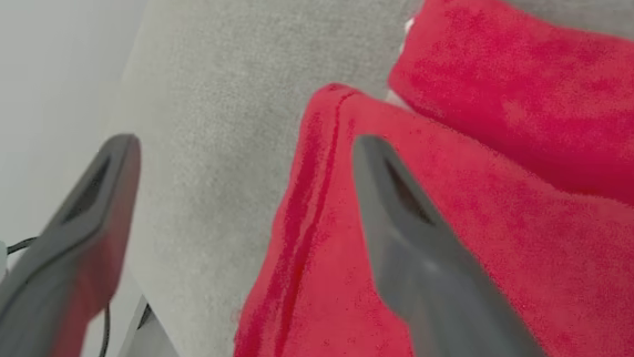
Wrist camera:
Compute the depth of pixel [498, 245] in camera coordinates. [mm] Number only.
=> 164
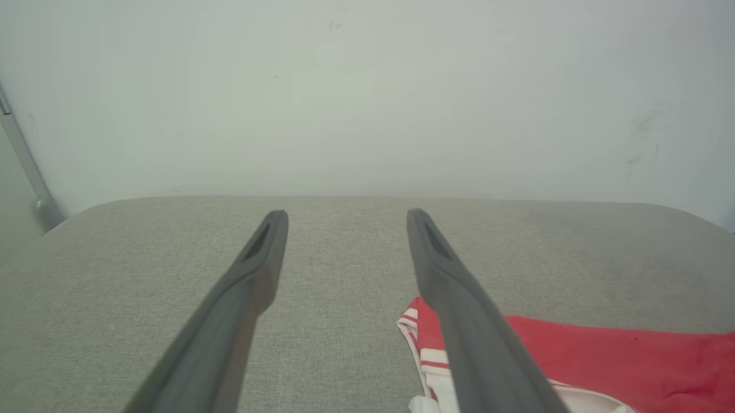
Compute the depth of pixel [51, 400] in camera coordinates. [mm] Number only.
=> 200
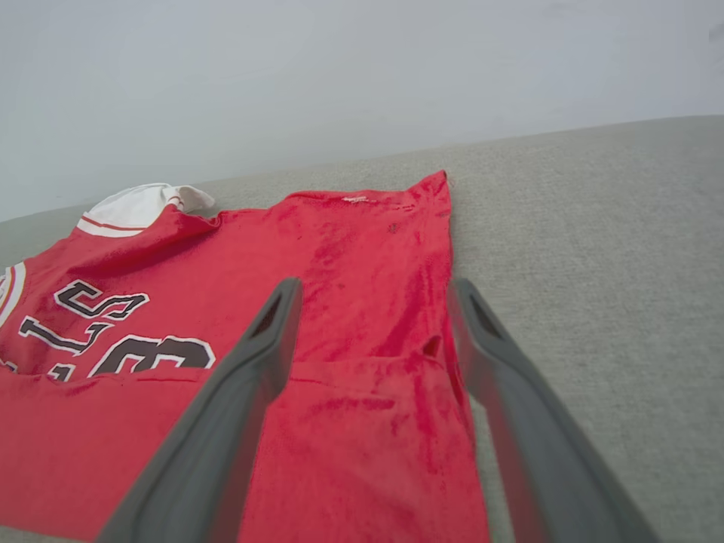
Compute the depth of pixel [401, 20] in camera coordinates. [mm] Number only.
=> 452
